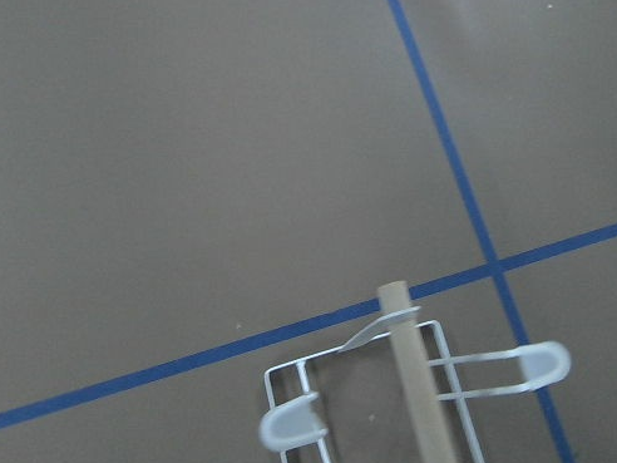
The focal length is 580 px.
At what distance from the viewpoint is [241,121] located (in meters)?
0.48

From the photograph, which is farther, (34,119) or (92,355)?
(34,119)

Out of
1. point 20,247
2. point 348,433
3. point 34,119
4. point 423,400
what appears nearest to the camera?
point 423,400

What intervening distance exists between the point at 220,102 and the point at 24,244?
18.8 cm

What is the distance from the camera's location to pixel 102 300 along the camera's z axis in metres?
0.44

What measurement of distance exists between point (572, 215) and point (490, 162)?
7.9 centimetres

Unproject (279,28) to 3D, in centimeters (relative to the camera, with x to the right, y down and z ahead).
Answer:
(-2.6, -18.0, 51.0)

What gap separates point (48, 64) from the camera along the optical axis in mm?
493

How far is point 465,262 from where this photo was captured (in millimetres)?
458

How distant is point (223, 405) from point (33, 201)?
0.22 meters

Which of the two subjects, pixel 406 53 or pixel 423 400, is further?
pixel 406 53

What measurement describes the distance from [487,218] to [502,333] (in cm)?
9.1

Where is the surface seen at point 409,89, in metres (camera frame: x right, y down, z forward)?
(0.088, -0.123, 0.498)

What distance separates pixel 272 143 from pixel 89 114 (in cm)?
15.2

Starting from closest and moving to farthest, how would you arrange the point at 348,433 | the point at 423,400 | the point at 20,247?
the point at 423,400 → the point at 348,433 → the point at 20,247

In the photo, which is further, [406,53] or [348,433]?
[406,53]

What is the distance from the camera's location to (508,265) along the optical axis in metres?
0.46

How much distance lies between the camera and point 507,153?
1.591ft

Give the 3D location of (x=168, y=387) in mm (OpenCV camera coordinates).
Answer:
(-100, 111, 425)

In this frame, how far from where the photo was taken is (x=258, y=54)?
502 millimetres

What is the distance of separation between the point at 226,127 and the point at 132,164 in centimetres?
8.1

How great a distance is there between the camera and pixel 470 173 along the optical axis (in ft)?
1.57

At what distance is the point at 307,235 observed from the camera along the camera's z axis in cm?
46.0
